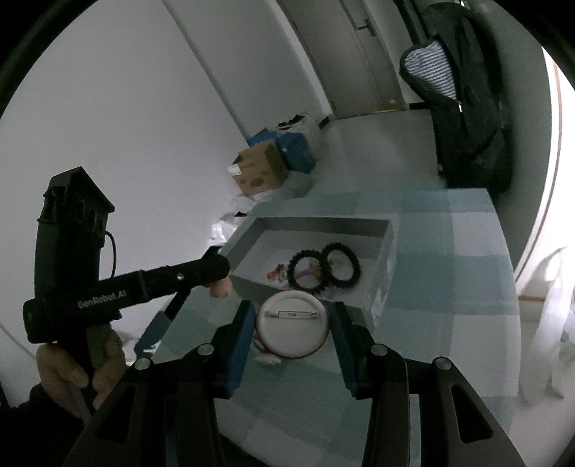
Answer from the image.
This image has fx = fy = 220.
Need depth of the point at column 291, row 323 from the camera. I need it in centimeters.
11.8 cm

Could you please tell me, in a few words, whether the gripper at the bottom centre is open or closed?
Partly open, with fingers apart.

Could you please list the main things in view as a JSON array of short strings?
["table", "open white bin", "two black rings", "round silver disc with a pinkish rim", "brown cardboard box", "black handheld gripper", "person's hand", "dark fabric item"]

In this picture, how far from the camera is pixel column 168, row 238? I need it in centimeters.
95.6 cm

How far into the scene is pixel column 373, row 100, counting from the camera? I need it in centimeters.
182.2 cm

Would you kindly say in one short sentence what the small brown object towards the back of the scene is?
It is a cardboard box.

